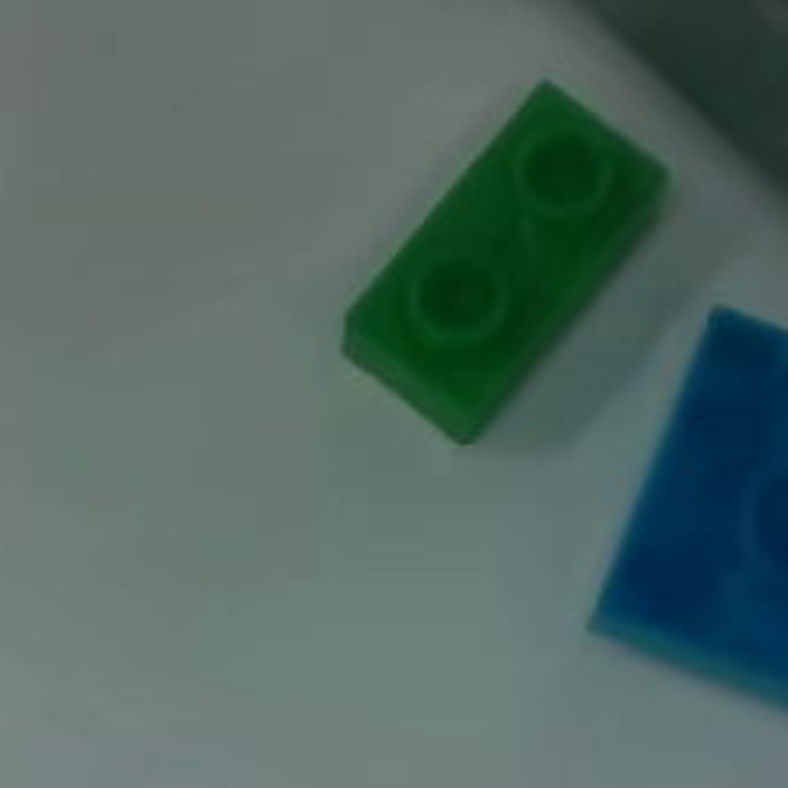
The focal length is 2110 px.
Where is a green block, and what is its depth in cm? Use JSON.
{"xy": [541, 222], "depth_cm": 20.6}
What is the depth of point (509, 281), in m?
0.205
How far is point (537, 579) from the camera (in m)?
0.208
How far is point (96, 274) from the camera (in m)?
0.214
